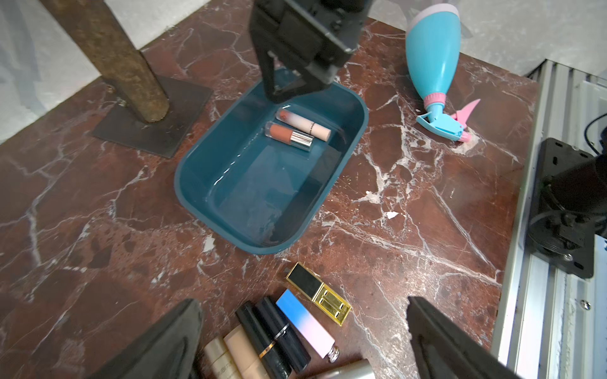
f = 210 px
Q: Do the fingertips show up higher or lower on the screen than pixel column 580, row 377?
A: higher
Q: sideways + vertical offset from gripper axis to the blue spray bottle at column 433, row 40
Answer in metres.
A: right by 0.215 m, up by 0.134 m
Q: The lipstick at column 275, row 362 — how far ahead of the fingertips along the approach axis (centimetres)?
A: ~5.5 cm
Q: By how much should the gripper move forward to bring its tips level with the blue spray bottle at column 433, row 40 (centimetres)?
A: ~35.1 cm
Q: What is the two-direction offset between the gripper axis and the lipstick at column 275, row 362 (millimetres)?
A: left by 27 mm, down by 157 mm
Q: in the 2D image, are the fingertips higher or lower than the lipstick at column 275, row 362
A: higher
